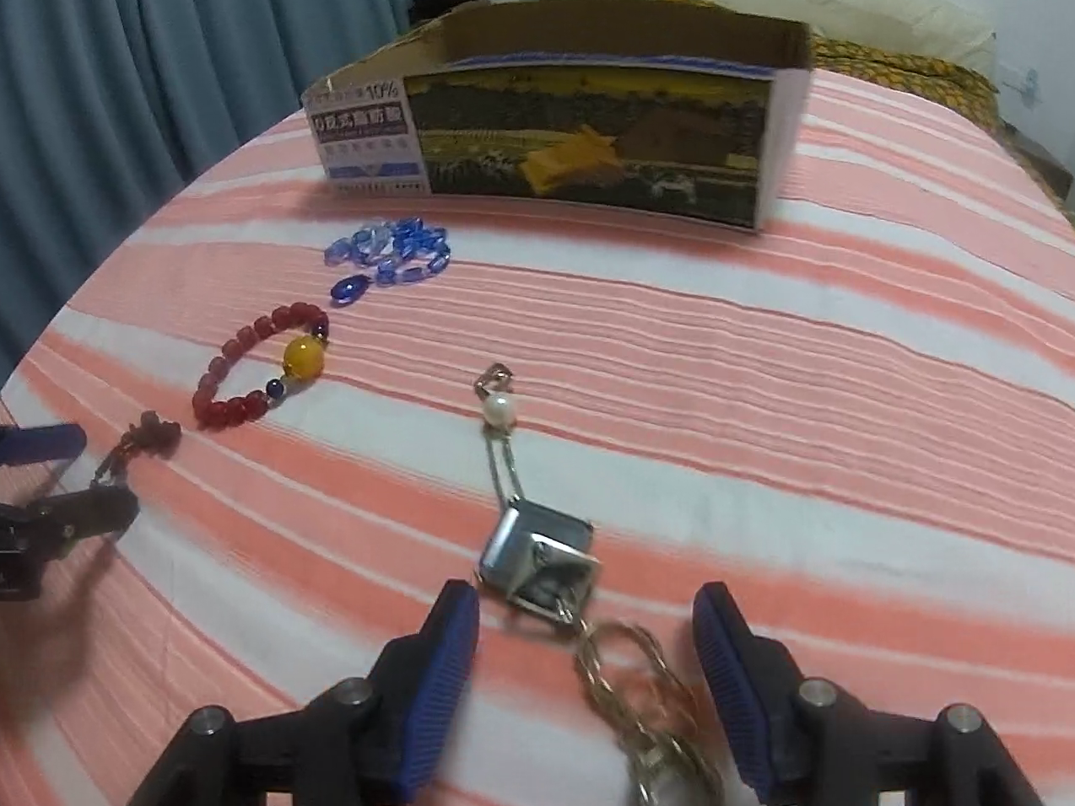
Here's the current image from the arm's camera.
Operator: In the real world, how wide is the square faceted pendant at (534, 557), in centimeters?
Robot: 3.0 centimeters
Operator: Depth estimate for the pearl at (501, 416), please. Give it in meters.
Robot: 0.168 meters
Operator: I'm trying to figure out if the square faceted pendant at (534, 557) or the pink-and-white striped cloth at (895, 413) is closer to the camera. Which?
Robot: The square faceted pendant
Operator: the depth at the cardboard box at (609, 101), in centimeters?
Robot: 19.5 centimeters
